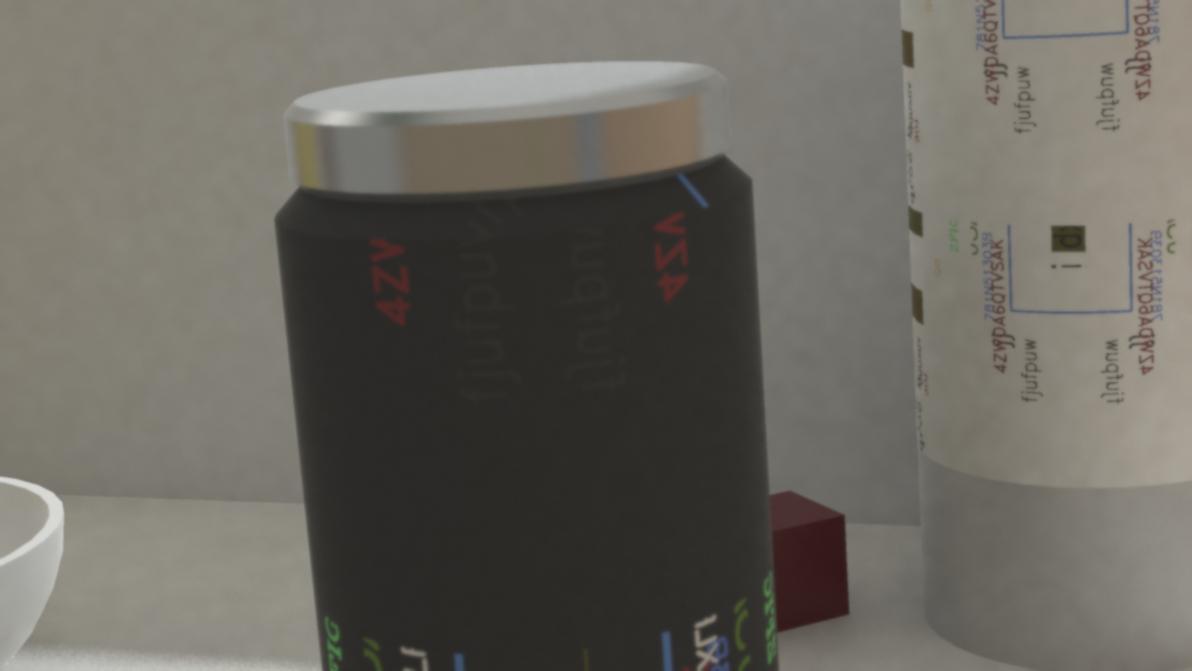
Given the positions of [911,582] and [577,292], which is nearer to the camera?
[577,292]

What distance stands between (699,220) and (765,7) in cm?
17.8

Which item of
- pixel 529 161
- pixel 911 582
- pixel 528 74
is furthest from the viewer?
pixel 911 582

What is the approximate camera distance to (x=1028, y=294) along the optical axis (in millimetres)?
405

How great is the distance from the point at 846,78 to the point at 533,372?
0.198 m

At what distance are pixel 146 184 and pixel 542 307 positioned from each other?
27.4 centimetres

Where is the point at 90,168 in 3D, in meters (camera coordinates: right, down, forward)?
(-0.143, -0.047, 0.576)

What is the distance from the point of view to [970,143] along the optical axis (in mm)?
407

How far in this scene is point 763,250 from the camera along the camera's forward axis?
517 mm

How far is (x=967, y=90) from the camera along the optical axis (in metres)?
0.405

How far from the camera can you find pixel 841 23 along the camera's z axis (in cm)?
49.7

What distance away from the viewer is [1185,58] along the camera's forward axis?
391 mm

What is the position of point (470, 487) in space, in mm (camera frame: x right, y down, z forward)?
(-21, 25, 333)

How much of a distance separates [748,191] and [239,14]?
239mm

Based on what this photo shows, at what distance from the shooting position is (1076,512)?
0.412 meters

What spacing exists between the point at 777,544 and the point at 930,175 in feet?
0.294

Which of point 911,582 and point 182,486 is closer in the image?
point 911,582

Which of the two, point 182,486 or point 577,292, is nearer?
point 577,292

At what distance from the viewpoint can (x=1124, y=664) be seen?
0.417m

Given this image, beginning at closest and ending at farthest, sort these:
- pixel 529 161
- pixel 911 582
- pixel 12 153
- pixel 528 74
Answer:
1. pixel 529 161
2. pixel 528 74
3. pixel 911 582
4. pixel 12 153

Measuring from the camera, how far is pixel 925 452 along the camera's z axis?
0.440m

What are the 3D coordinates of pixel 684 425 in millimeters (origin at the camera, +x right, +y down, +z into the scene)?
(15, 15, 340)

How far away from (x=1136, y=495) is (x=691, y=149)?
132 millimetres
